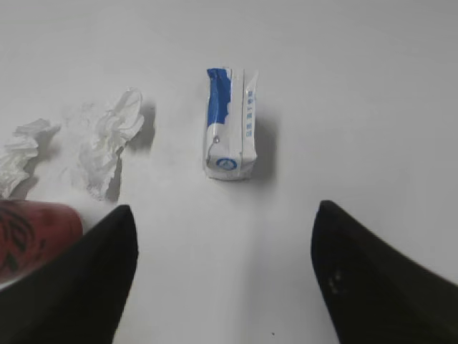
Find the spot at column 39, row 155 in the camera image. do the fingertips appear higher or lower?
The fingertips are lower in the camera image.
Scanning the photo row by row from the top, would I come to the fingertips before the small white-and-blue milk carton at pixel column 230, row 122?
No.
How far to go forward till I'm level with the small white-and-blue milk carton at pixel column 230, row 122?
Estimated 11.6 centimeters.
